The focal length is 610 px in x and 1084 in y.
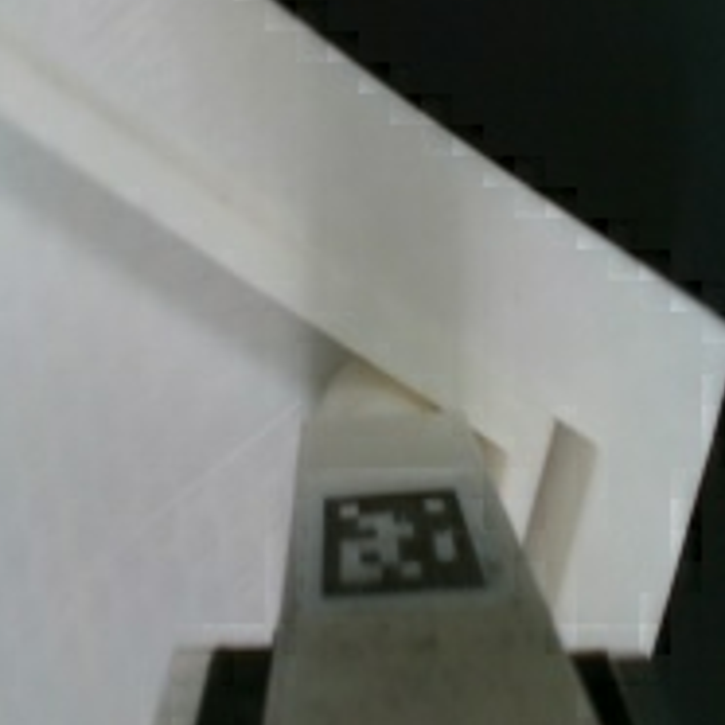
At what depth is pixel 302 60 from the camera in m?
0.10

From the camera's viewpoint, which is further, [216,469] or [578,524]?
[216,469]

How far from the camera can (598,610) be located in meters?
0.12

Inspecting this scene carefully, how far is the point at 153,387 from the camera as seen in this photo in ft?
0.46

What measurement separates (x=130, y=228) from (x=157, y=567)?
4.5 centimetres

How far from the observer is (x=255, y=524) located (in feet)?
0.47

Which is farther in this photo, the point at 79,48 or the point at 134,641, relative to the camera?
the point at 134,641

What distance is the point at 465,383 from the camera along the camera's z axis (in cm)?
11.2

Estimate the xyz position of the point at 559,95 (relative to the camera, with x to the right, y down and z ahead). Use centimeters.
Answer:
(4.2, -3.2, 13.2)

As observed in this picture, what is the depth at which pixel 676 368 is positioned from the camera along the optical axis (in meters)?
0.11

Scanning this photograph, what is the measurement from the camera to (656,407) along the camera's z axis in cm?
11.3

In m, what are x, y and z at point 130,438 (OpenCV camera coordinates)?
(-0.053, 0.010, 0.142)

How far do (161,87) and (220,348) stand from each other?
42 mm

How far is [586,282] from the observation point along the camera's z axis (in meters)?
0.11

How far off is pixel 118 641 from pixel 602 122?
0.427 feet

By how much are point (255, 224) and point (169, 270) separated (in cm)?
3.7

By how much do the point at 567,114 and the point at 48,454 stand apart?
0.12 m

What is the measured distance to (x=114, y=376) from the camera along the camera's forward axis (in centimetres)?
14.0

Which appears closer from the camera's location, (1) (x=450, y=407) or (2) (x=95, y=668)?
(1) (x=450, y=407)

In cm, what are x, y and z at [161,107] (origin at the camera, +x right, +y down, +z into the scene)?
(-3.4, -2.5, 10.6)

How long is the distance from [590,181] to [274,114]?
0.233ft
